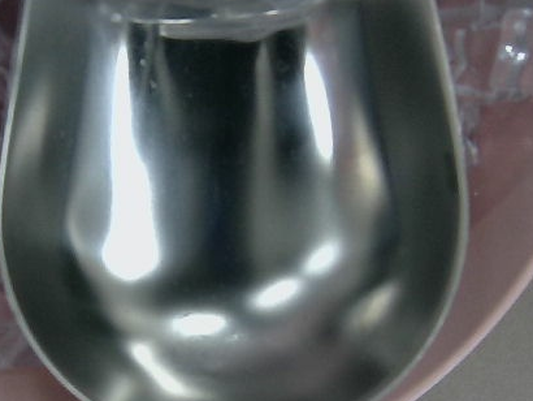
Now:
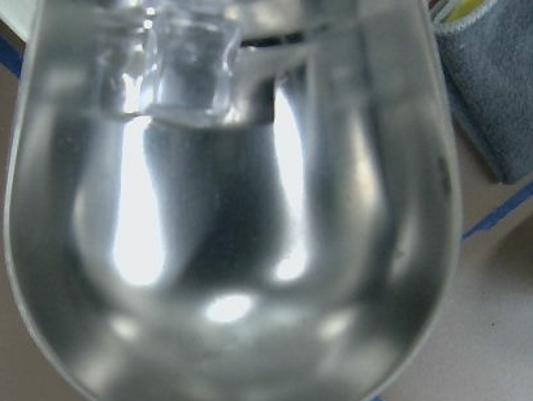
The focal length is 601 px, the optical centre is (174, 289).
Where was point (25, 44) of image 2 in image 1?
out of view
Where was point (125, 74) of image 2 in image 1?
out of view
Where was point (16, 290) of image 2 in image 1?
moved
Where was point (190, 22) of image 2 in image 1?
out of view
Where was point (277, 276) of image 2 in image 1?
moved
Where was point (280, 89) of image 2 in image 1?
out of view
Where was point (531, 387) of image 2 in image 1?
out of view
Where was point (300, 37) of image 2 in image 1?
out of view
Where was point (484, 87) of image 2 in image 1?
out of view
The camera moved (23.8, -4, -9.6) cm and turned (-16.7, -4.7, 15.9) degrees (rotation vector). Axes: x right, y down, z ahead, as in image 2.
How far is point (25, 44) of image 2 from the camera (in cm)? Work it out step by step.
Match in image 1: out of view, so can't triangulate
Depth ≈ 29.3 cm
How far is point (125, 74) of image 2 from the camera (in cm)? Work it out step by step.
Match in image 1: out of view, so can't triangulate
Depth ≈ 14.2 cm
